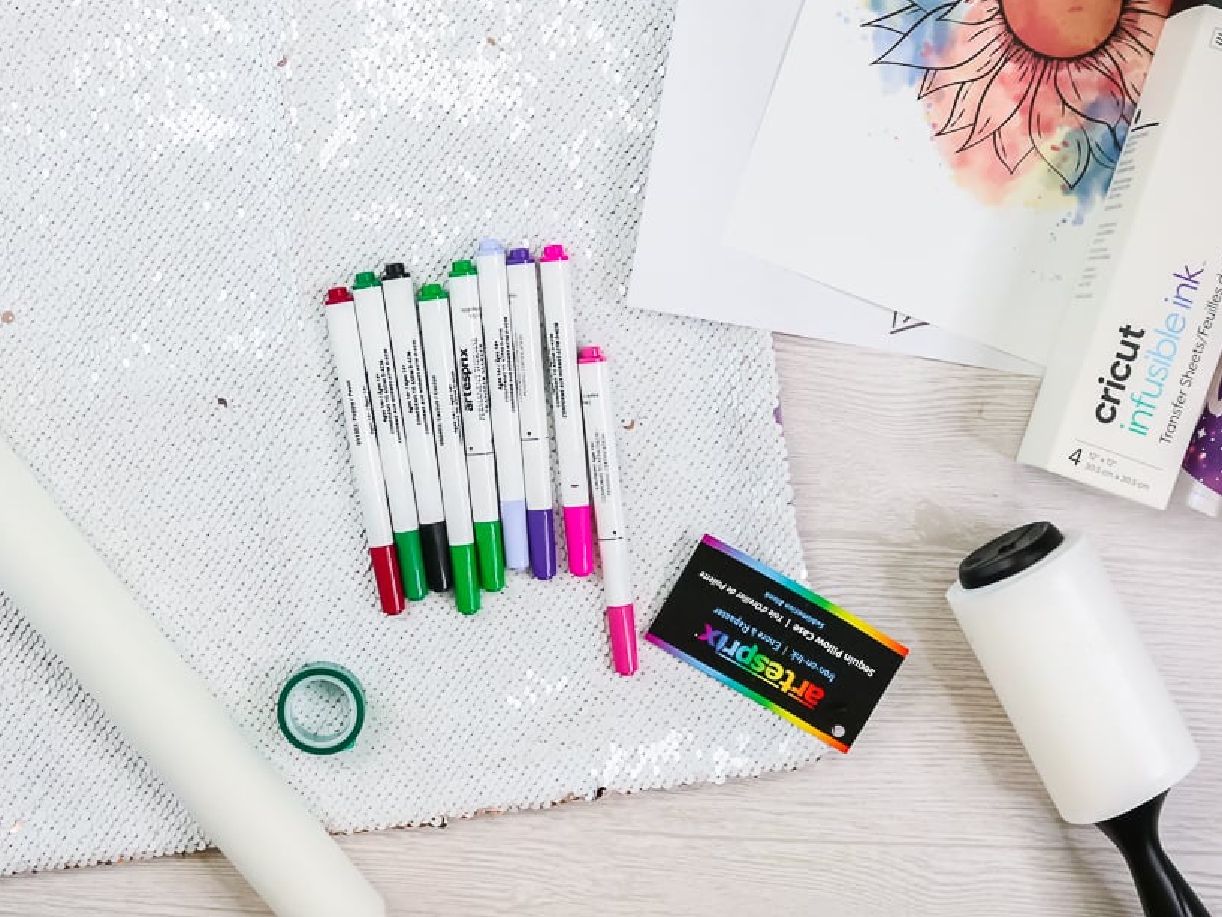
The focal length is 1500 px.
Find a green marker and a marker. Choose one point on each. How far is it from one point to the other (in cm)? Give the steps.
Green marker: pixel (391, 431), depth ≈ 61.6 cm
Marker: pixel (533, 410), depth ≈ 61.8 cm
Difference in the image plane ≈ 5.8 cm
Depth difference = 61.8 − 61.6 = 0.2 cm
Total distance = √(difference in the image plane² + depth difference²) = √(5.8² + 0.2²) = 5.8 cm
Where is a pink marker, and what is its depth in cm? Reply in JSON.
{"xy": [566, 410], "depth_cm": 62.1}
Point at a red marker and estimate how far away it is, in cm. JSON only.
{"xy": [364, 443], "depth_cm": 61.5}
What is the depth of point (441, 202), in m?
0.63
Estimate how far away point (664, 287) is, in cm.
62.9
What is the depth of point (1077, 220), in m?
0.63
